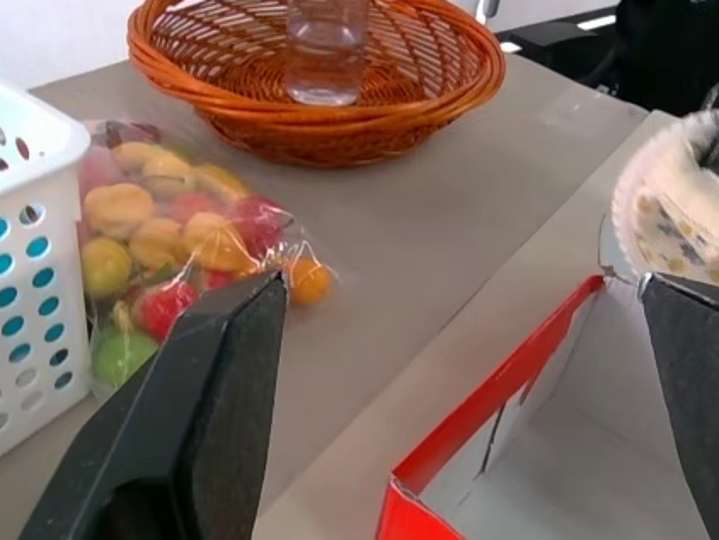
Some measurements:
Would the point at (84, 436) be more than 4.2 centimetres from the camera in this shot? Yes
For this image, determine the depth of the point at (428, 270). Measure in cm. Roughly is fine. 38
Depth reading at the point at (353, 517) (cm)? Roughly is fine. 26
